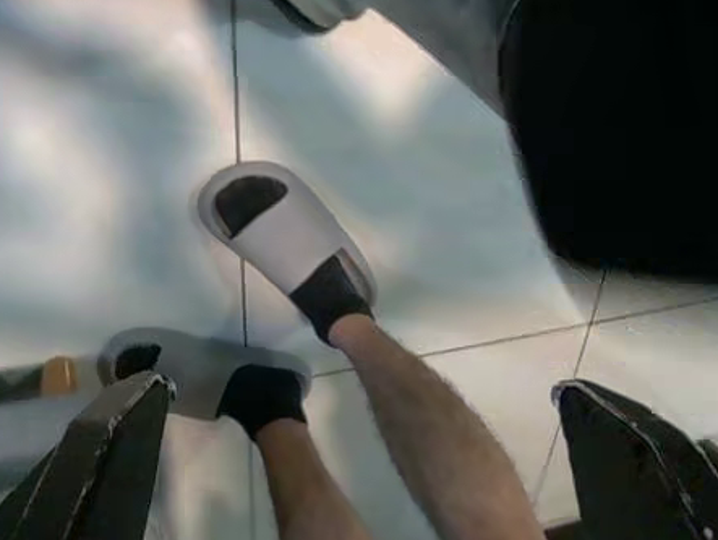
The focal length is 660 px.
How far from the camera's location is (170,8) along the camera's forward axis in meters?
0.591

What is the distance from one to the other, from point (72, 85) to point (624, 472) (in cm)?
61.4

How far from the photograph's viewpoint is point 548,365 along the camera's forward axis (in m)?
0.952

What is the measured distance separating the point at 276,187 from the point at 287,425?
24.5cm

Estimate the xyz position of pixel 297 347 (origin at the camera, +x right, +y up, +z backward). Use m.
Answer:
(-0.075, -0.094, -0.795)

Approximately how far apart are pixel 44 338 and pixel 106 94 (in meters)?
0.267

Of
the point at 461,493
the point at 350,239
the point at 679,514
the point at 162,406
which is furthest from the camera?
the point at 350,239

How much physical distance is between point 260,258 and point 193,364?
166 mm

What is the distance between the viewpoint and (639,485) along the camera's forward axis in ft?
0.289

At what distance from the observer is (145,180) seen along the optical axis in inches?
25.66

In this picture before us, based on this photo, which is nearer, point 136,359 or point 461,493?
point 461,493

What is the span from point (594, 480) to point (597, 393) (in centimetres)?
1.4

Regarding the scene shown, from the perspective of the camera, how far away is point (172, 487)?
32.16 inches

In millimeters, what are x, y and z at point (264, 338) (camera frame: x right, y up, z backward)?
(-112, -80, -774)

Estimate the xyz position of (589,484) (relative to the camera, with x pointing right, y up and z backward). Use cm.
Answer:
(3.6, -3.4, -10.4)

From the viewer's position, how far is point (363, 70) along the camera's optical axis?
67.9cm

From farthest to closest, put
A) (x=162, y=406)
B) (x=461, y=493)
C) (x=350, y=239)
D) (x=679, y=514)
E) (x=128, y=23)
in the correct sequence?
(x=350, y=239) > (x=128, y=23) > (x=461, y=493) > (x=162, y=406) > (x=679, y=514)

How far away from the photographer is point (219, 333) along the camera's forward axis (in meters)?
0.750

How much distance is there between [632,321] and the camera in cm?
98.3

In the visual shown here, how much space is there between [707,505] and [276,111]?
0.629 metres

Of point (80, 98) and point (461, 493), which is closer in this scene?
point (461, 493)

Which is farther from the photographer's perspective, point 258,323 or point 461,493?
point 258,323

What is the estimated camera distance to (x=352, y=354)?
0.613 m
